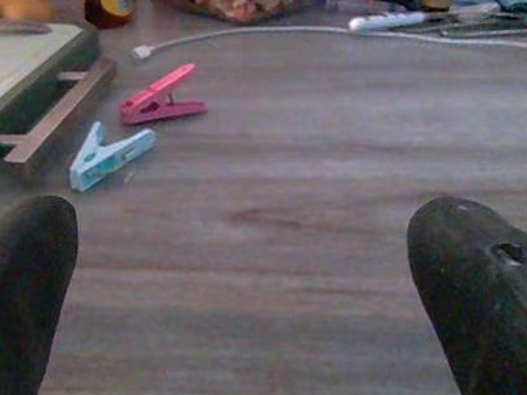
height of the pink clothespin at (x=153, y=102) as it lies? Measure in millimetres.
Its top is 22 millimeters up.

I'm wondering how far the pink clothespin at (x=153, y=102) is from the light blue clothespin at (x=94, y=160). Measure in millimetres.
approx 68 millimeters

